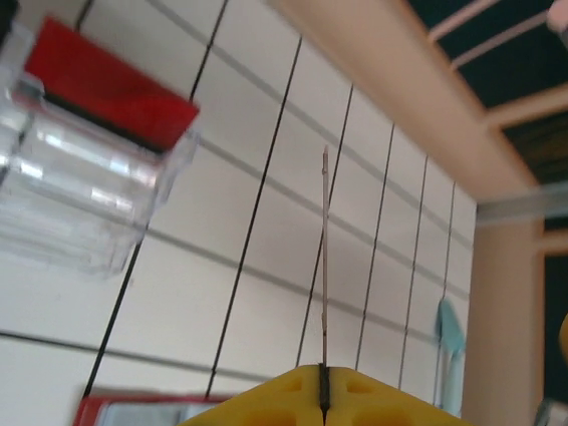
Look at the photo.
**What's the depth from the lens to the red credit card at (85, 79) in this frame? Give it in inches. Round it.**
9

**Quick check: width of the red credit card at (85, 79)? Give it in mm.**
40

